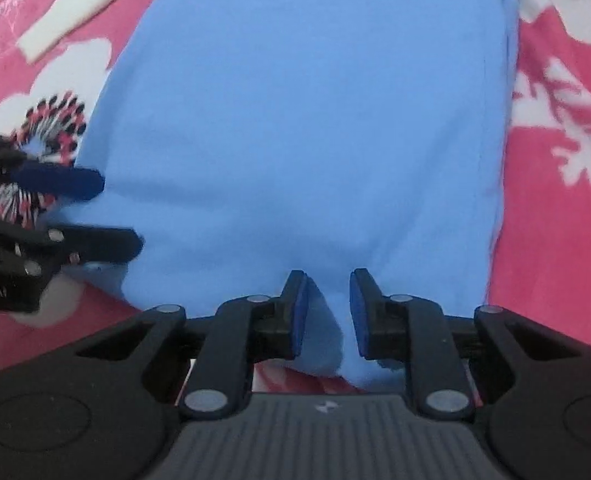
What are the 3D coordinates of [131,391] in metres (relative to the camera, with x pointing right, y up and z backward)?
(-0.027, -0.025, -0.060)

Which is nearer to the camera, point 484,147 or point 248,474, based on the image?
point 248,474

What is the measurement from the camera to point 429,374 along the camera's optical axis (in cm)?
6.7

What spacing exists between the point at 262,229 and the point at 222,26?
0.129 m

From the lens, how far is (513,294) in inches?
6.28

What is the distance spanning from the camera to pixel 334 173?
0.176m

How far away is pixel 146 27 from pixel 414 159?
19.9 centimetres

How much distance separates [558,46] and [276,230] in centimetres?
18.9

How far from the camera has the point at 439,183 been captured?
164 mm

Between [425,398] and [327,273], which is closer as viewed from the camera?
[425,398]

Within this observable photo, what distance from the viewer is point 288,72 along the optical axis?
200 millimetres

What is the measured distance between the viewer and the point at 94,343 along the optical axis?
7.5cm

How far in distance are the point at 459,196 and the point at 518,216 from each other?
0.111 ft

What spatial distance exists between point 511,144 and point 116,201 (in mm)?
203

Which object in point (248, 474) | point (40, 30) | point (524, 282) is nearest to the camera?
point (248, 474)

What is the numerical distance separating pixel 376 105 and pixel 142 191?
12.4 cm

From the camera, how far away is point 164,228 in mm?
190

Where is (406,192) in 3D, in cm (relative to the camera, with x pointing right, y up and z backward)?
(4.6, 1.9, -16.6)

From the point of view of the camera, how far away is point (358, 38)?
197 mm

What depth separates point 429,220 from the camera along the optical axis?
0.161 meters

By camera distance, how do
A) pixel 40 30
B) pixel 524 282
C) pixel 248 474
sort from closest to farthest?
pixel 248 474
pixel 524 282
pixel 40 30

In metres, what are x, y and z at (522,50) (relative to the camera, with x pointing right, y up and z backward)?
(0.127, 0.105, -0.188)

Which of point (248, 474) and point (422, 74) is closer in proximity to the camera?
point (248, 474)
